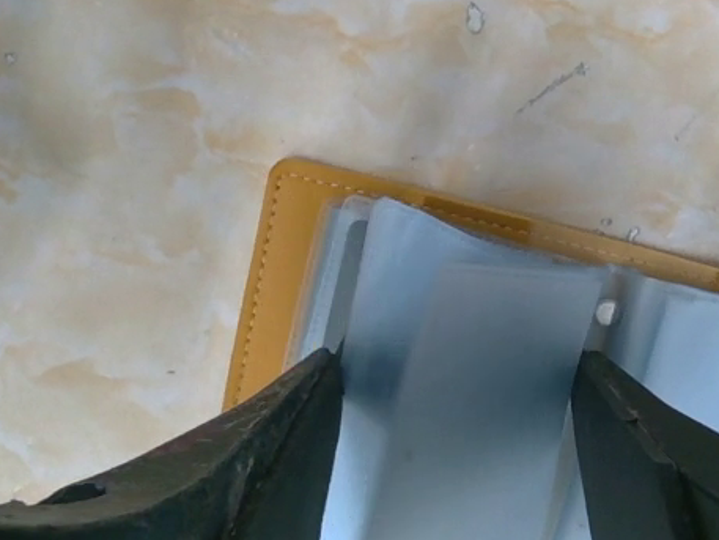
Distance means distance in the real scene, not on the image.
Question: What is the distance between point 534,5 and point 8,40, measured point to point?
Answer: A string stretched from point 534,5 to point 8,40 would measure 0.115 m.

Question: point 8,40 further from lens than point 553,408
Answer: Yes

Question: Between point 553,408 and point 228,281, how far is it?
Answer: Point 228,281 and point 553,408 are 0.079 m apart.

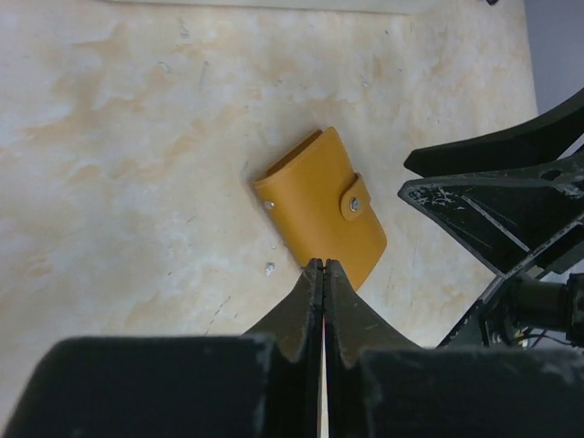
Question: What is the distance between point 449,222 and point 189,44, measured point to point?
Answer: A string stretched from point 449,222 to point 189,44 would measure 0.179 m.

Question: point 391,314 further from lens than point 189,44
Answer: Yes

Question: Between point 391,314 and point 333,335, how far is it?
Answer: Point 333,335 and point 391,314 are 0.277 m apart.

